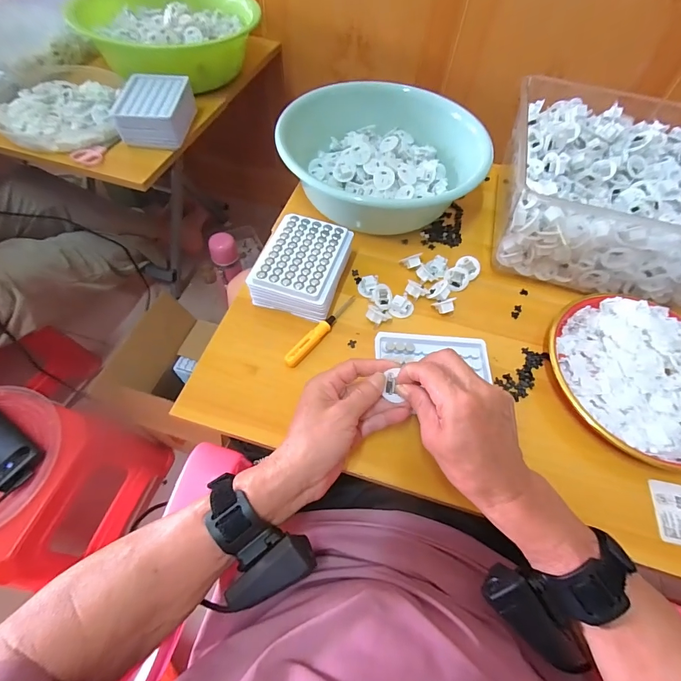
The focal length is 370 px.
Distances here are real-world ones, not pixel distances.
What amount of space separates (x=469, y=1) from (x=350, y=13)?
225mm

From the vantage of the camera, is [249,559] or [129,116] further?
[129,116]

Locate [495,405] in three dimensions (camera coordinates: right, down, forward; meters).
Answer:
(0.127, 0.053, 0.303)

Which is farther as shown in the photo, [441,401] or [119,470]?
[119,470]

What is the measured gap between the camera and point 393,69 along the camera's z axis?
2.607ft

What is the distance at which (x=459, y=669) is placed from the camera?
0.820 feet

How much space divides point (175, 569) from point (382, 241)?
447 mm

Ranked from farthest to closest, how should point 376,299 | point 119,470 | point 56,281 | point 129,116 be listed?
point 56,281 → point 119,470 → point 129,116 → point 376,299

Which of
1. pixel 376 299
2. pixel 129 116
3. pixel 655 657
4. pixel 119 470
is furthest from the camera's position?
pixel 119 470

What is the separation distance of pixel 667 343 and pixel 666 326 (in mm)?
25

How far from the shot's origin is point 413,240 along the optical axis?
1.777 feet

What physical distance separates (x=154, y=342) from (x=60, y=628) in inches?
22.73

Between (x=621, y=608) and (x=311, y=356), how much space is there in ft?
1.116

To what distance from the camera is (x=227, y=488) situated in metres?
0.299

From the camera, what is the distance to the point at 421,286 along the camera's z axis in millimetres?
486

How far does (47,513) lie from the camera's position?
0.537 meters

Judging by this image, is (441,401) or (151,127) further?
(151,127)

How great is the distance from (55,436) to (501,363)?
2.175 ft

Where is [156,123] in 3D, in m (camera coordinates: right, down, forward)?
(-0.280, -0.330, 0.567)

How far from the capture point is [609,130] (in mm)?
489

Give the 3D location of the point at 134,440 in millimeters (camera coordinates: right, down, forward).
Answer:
(-389, 189, 704)

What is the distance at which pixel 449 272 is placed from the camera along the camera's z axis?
499 mm

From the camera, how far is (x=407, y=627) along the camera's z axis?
10.69 inches
